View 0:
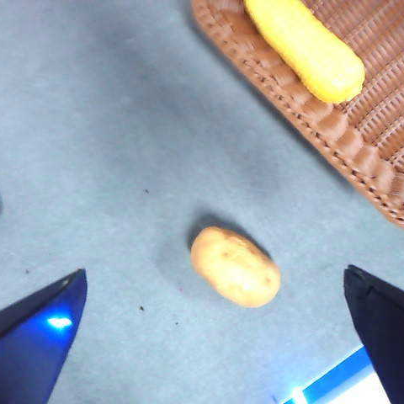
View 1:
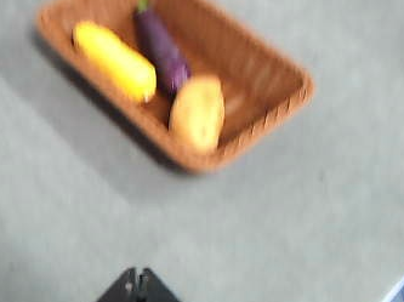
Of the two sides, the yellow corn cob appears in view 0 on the right.
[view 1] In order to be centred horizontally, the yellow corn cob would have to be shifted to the right.
